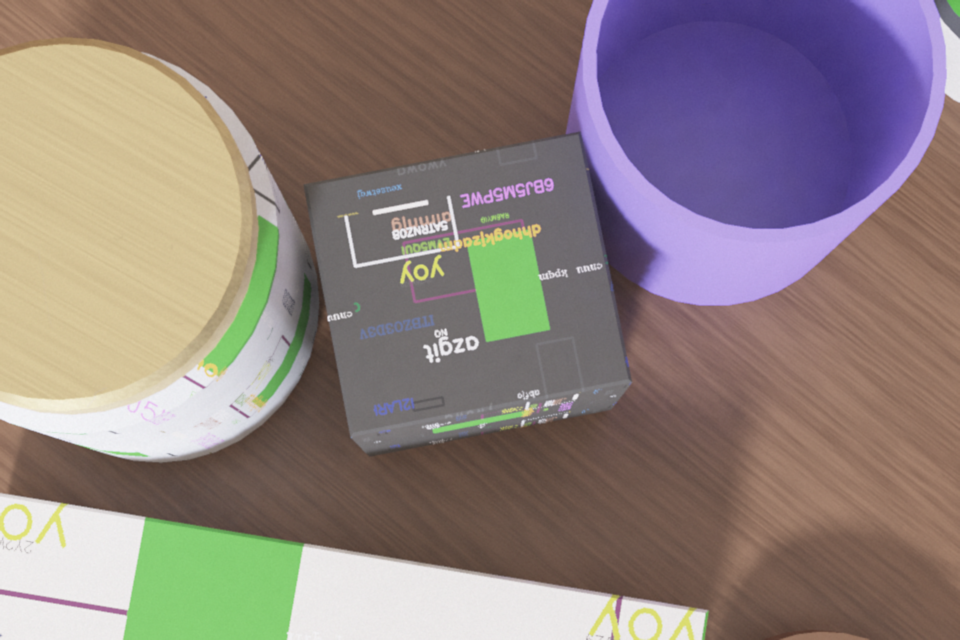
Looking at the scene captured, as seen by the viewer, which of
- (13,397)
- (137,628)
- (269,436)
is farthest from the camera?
(269,436)

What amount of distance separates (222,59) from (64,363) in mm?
169

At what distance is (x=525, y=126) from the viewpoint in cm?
56.1

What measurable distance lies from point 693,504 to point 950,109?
0.128 m

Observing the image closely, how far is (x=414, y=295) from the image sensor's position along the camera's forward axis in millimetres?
473

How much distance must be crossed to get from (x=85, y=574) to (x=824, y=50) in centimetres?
23.2

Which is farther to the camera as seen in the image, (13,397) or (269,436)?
(269,436)

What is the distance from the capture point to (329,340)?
21.80 inches

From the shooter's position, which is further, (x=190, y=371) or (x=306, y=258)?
(x=306, y=258)

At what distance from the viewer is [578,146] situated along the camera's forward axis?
0.477 metres

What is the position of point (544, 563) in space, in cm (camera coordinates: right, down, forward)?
(1.7, 6.4, 54.7)

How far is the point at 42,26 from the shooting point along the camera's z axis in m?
0.564

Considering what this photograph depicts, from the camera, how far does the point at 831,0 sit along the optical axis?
50.8 centimetres

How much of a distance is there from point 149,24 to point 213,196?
6.31 inches

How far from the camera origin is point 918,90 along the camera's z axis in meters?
0.470

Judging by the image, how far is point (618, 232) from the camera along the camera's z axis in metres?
0.509

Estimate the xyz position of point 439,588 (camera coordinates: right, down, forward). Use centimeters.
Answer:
(-1.0, 6.6, 50.9)

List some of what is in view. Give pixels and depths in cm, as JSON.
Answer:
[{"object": "jar", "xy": [141, 258], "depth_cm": 41.7}]
